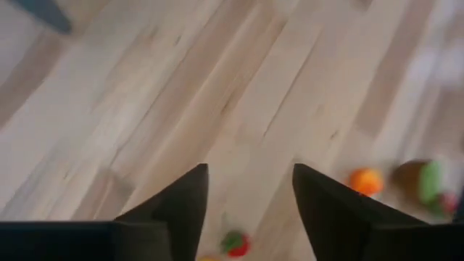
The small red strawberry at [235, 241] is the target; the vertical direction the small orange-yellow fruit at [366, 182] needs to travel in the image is down.
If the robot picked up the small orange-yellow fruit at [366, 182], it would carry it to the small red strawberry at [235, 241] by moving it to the left in the frame.
